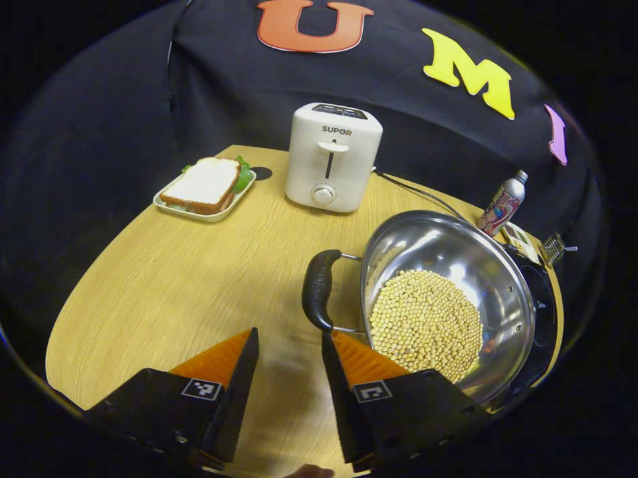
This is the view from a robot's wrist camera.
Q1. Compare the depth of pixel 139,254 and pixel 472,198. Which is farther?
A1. pixel 472,198

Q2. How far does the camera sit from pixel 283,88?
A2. 0.398 metres

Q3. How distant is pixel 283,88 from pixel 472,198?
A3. 0.682 metres

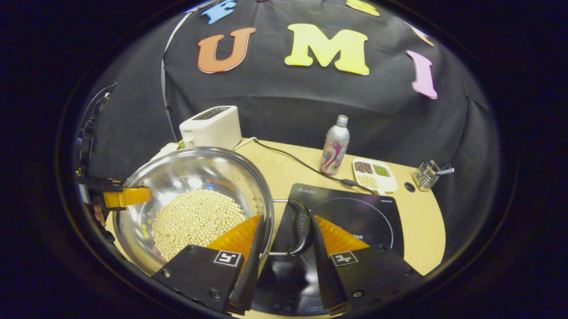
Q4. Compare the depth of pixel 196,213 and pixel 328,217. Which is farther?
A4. pixel 328,217

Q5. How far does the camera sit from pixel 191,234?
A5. 0.146 metres

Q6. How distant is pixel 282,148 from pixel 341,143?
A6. 0.255 metres

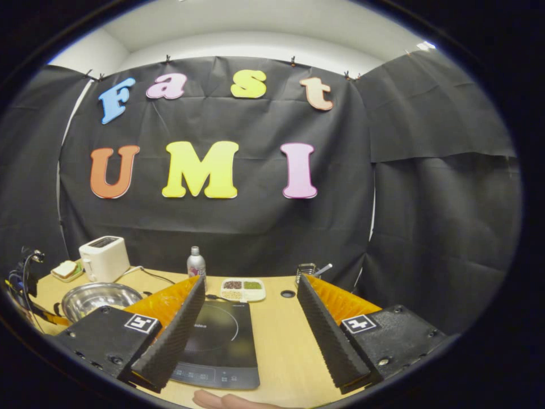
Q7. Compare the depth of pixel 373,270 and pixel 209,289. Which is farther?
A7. pixel 373,270

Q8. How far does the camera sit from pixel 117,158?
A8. 0.657 metres

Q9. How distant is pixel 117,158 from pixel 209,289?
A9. 0.859 metres

